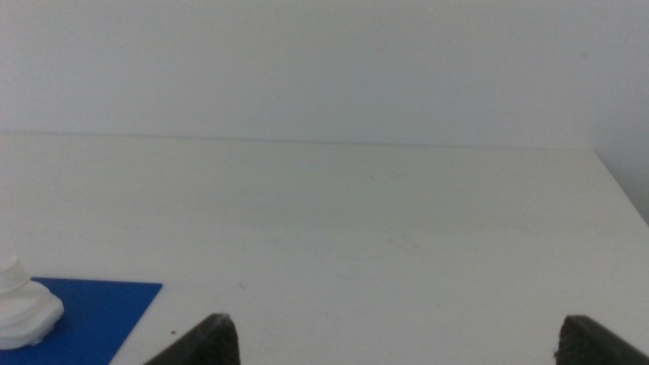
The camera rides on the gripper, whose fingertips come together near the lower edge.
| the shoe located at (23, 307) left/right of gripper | Left |
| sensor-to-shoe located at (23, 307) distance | 33 cm |
